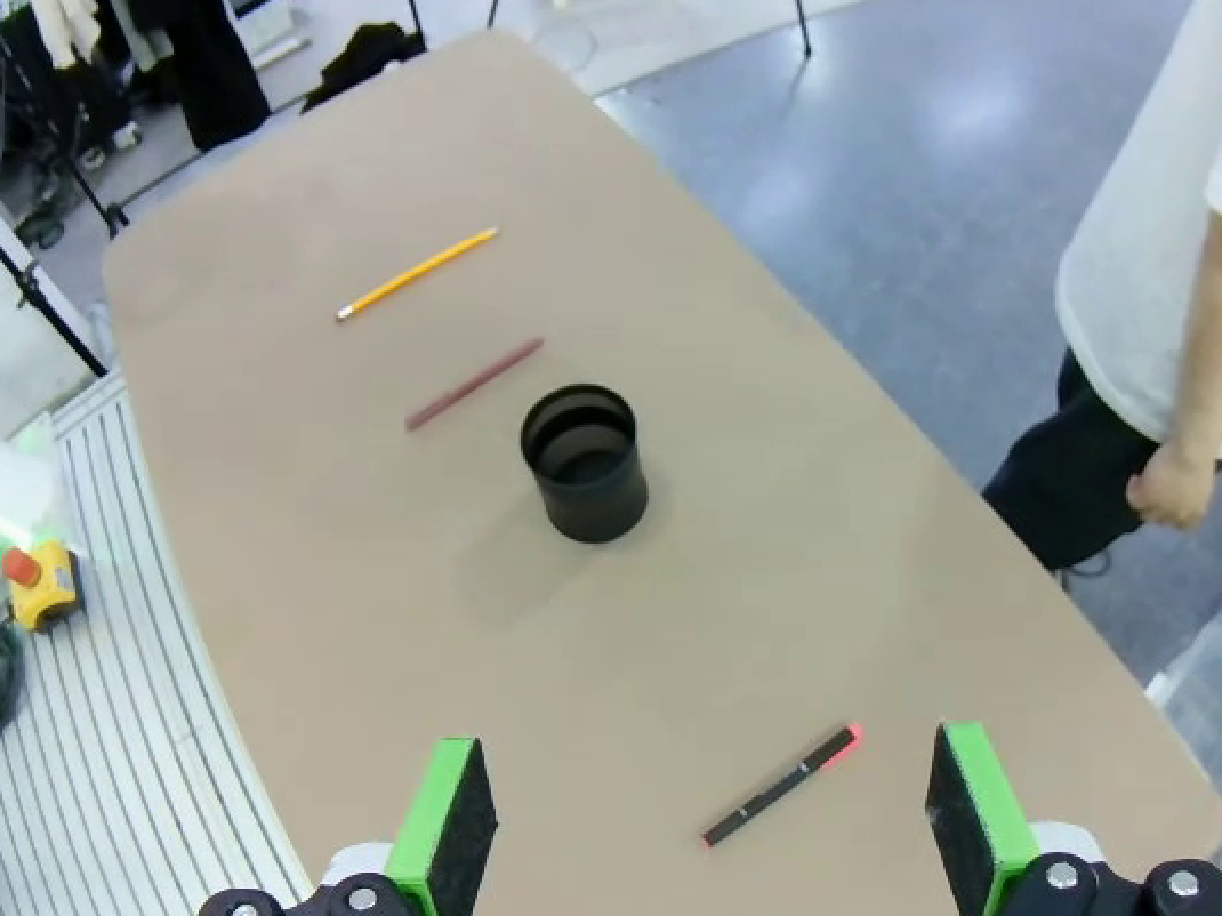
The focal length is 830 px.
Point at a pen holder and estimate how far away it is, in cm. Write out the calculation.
Location: (576, 437)
Edges: (569, 386), (597, 543)
Size in the image = √((597 − 569)² + (543 − 386)²) = 159 px
True size ≈ 12.1 cm
Distance = focal length × true size ÷ size in the image = 830 × 12.1 ÷ 159 = 63.2 cm
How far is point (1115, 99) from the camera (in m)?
2.271
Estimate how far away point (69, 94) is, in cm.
199.8
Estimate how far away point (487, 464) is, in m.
0.670
